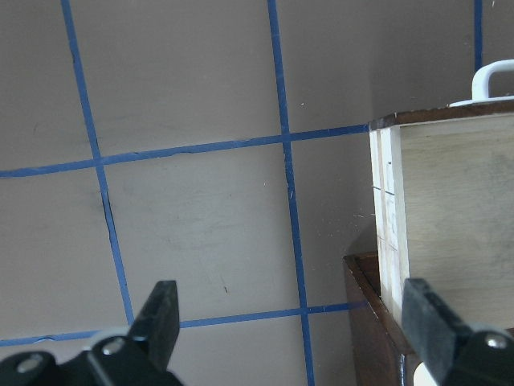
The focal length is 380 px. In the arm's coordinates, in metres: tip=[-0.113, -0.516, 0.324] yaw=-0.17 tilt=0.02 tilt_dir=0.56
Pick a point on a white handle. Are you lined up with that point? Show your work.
White handle: at (480, 80)
Where the gripper would land: (274, 173)
Error right in the image ≈ 0.173 m
Error up in the image ≈ 0.099 m
Image right, in the arm's axes = (cos(yaw), sin(yaw)) = (cos(-0.17), sin(-0.17)) = (0.986, -0.169)
Image up, in the arm's axes = (-sin(yaw), cos(yaw)) = (0.169, 0.986)
Move = error right × image right + error up × image up = 0.173 × (0.986, -0.169) + 0.099 × (0.169, 0.986) = (0.187, 0.068) m
Goal = tip + move = (-0.113, -0.516) + (0.187, 0.068) = (0.074, -0.448) m
Length of the move = √(0.187² + 0.068²) = 0.199 m
Lined up (within 0.02 m)? 0.199 ≥ 0.02, so no
